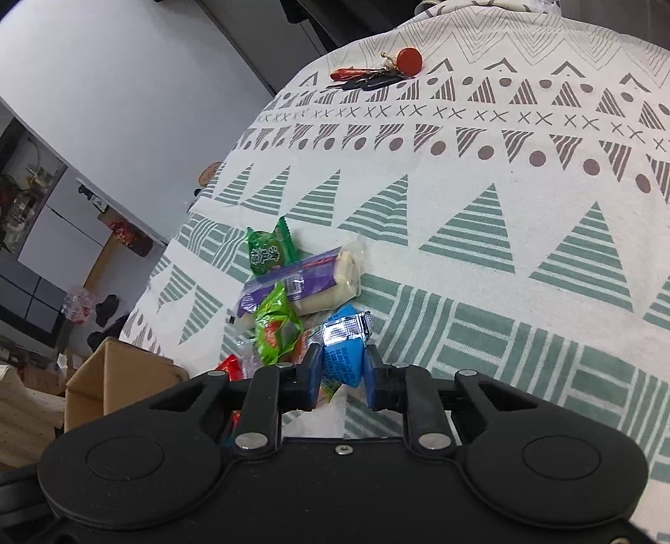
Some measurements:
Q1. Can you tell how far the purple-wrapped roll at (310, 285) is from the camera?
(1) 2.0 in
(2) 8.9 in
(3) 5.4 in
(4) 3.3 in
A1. (2) 8.9 in

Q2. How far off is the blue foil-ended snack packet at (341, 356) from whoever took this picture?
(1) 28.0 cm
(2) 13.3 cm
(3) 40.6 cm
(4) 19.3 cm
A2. (2) 13.3 cm

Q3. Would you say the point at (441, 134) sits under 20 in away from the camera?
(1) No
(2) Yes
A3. (2) Yes

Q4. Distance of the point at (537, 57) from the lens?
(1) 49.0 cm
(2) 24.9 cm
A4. (2) 24.9 cm

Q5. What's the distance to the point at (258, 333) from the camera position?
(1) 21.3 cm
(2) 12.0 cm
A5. (1) 21.3 cm

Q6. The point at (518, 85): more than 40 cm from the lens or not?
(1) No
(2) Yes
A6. (1) No

